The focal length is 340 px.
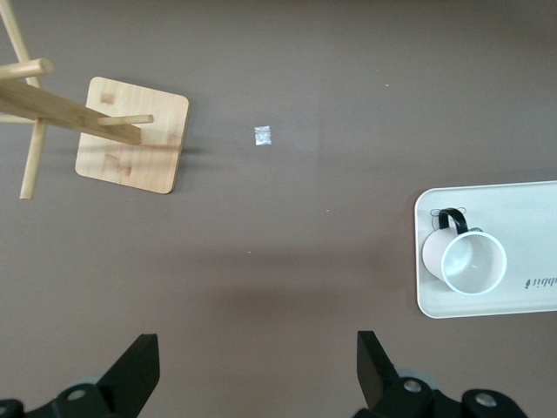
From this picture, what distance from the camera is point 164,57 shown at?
53.9 centimetres

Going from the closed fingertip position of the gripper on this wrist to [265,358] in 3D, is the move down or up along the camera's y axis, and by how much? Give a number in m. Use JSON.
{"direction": "down", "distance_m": 0.187}

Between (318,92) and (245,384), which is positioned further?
(245,384)

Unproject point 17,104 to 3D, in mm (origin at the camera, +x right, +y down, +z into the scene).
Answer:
(-224, -92, 284)

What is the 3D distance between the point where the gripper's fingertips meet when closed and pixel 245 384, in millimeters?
479

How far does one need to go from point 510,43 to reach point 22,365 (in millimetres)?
975

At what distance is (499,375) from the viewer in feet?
1.896

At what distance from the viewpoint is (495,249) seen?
48.7 cm

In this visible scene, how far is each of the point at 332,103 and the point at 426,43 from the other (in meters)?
0.176

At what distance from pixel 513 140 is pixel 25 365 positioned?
90.7cm

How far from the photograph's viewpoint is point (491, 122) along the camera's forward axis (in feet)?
1.793

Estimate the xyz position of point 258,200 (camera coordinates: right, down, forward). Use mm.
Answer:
(-37, -20, 556)

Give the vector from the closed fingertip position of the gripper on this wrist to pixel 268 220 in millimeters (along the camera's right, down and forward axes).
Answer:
(-11, -49, 394)

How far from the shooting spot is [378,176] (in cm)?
55.3

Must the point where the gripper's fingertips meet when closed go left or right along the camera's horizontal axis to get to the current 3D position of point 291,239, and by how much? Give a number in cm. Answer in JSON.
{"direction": "right", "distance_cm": 2.8}

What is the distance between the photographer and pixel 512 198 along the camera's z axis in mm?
556

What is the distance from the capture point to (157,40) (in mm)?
537

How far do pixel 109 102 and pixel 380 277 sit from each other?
0.528 m

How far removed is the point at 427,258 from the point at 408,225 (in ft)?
0.200

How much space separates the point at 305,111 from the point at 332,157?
0.277 ft

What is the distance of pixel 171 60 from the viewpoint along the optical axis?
1.769 feet

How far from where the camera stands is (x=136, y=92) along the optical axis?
0.537 meters

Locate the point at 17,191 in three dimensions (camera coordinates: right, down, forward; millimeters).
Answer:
(-438, -36, 556)
